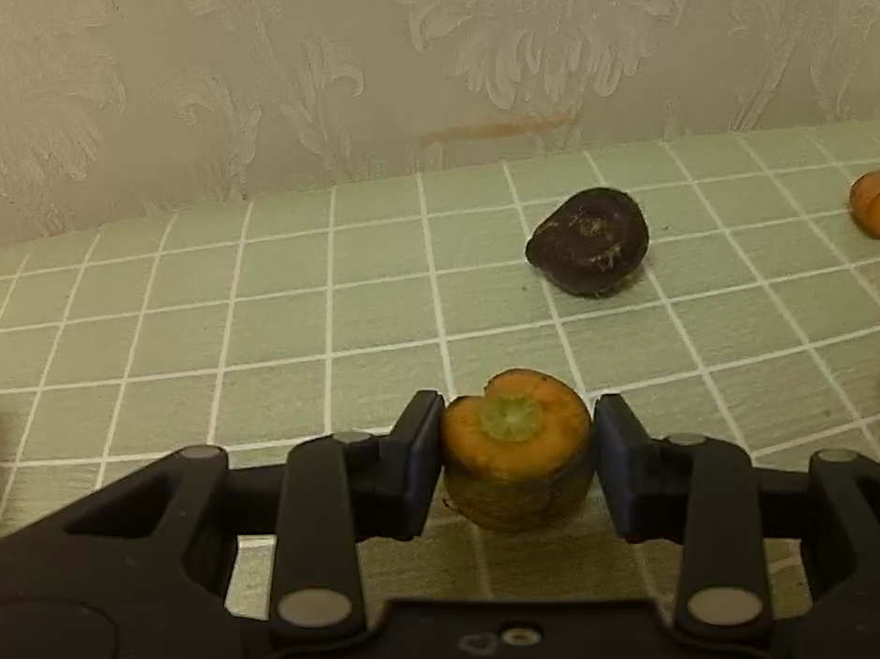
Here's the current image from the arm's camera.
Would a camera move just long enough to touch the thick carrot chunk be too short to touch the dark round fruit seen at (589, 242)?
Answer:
yes
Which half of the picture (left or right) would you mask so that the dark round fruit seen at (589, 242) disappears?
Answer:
right
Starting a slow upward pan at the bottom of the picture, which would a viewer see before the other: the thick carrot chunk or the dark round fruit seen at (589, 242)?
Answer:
the thick carrot chunk
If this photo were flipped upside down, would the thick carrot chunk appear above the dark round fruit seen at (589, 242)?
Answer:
yes
